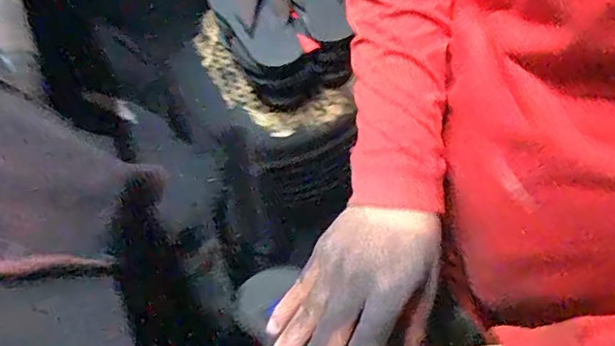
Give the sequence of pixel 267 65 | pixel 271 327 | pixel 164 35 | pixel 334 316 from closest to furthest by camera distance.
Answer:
1. pixel 334 316
2. pixel 271 327
3. pixel 267 65
4. pixel 164 35

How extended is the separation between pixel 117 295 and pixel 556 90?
292 millimetres

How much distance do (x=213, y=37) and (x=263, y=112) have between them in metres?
0.156

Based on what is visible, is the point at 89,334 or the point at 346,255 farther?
the point at 346,255

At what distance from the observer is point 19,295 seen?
270 mm

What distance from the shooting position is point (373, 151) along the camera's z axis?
37.4 cm

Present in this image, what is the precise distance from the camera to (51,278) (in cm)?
29.2

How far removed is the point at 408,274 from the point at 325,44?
0.409 meters

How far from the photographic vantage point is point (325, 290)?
34.8 centimetres

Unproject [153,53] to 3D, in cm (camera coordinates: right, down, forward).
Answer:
(-23.2, -18.1, 75.8)

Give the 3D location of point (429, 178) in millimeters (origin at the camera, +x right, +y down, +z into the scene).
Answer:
(86, 3, 355)

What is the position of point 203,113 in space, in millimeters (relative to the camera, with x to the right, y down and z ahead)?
(-154, -90, 755)

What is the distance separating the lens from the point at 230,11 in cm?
65.5

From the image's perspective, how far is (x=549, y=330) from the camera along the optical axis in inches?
12.34

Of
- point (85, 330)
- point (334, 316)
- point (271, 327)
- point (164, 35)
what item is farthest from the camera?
point (164, 35)

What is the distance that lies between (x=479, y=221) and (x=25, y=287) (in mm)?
287

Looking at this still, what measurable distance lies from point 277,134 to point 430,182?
418 mm

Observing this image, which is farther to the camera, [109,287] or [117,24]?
[117,24]

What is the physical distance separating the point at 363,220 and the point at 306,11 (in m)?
0.395

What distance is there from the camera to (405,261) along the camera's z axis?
33.3 cm

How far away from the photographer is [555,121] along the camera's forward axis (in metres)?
0.281

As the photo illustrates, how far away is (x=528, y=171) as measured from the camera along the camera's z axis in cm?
30.2

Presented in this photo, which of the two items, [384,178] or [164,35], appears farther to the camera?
[164,35]
